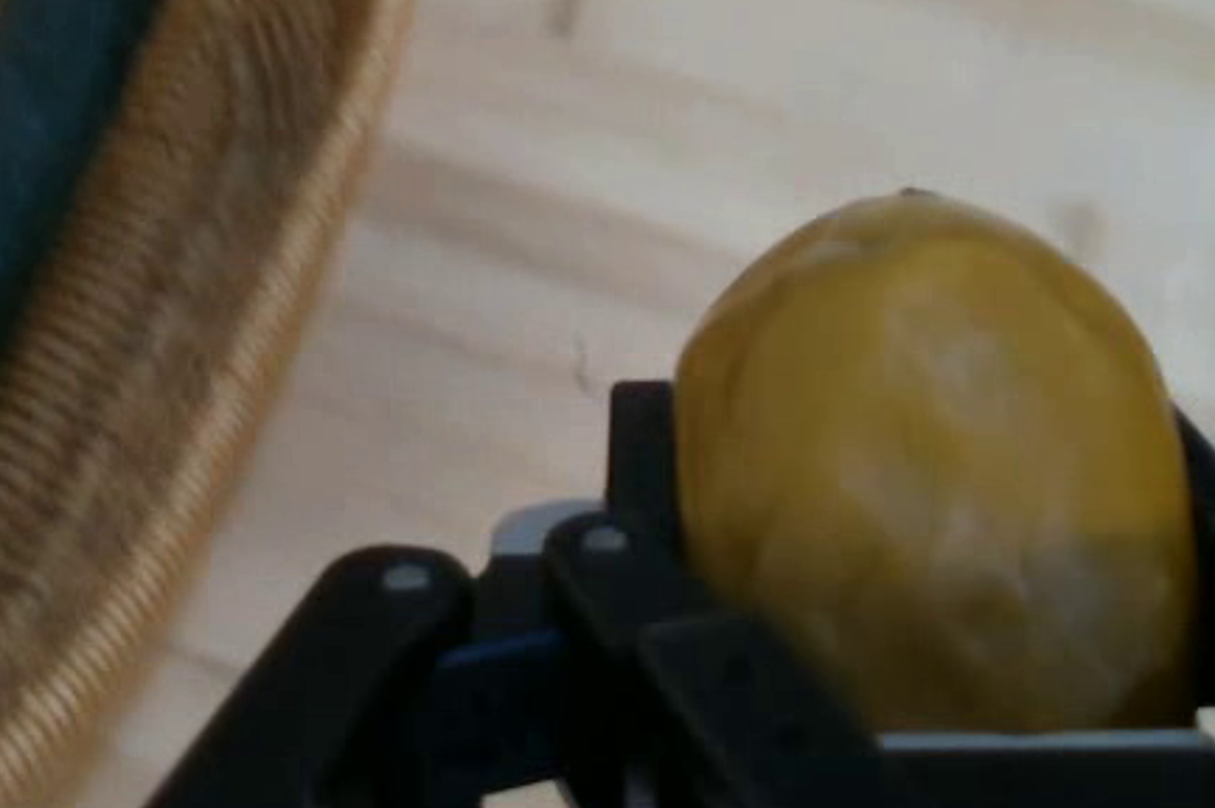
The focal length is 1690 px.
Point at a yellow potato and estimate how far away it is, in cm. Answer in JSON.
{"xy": [927, 447], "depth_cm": 14.1}
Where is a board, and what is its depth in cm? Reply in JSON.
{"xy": [691, 40], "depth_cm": 47.5}
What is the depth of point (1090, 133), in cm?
46.1
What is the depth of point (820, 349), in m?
0.149
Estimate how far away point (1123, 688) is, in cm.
13.6
